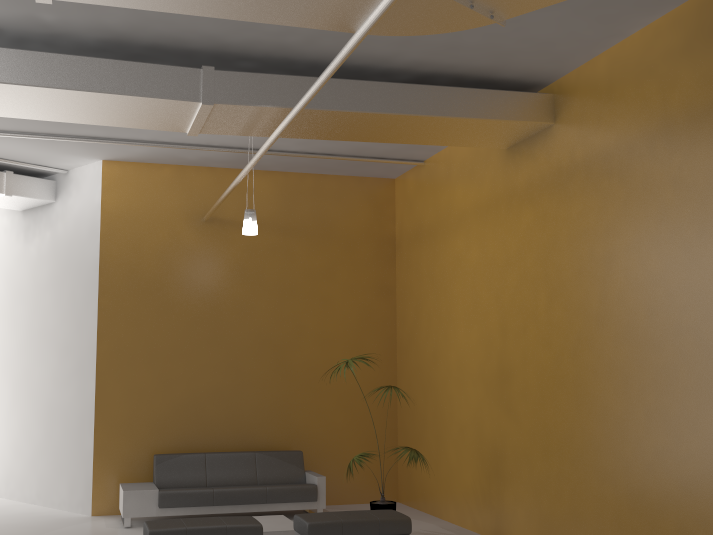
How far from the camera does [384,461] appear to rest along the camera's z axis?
1212 cm

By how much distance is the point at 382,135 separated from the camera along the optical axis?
342 inches

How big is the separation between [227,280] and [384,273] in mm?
2215

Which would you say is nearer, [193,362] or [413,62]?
[413,62]

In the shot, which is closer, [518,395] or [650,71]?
[650,71]

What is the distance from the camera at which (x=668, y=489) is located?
6.71 m

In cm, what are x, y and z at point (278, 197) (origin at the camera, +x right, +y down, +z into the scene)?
(-107, -96, 1209)

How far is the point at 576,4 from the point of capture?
672 centimetres

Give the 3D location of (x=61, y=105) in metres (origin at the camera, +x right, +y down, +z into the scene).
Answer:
(-2.52, -1.39, 7.53)

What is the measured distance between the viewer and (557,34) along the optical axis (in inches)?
288

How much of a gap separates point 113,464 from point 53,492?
1162mm

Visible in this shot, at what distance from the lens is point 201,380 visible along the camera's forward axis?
1149cm

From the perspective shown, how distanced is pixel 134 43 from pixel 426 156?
485 cm

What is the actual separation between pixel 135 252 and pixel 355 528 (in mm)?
5072

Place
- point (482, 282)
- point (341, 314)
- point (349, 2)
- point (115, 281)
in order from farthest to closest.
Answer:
point (341, 314) > point (115, 281) > point (482, 282) > point (349, 2)

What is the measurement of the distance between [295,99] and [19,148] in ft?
15.7

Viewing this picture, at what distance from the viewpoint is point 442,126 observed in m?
8.43

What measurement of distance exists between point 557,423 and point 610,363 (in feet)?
3.42

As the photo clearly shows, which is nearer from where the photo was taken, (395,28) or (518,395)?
(395,28)

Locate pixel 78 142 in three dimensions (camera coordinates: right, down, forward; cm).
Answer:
(-333, -150, 1056)

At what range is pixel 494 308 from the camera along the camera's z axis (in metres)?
9.55

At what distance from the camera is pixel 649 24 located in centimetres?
711

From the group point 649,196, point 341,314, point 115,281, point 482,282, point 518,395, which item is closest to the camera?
point 649,196
